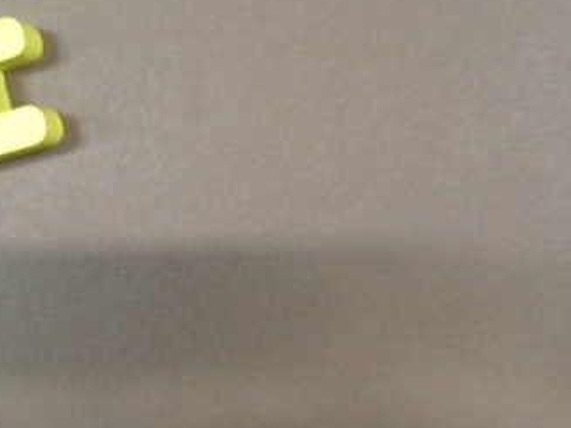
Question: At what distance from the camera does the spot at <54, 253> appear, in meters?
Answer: about 0.165 m

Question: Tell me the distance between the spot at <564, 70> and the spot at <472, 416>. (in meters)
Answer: about 0.078 m

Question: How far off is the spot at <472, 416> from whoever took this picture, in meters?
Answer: about 0.145 m

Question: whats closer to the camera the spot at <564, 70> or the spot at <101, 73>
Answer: the spot at <564, 70>

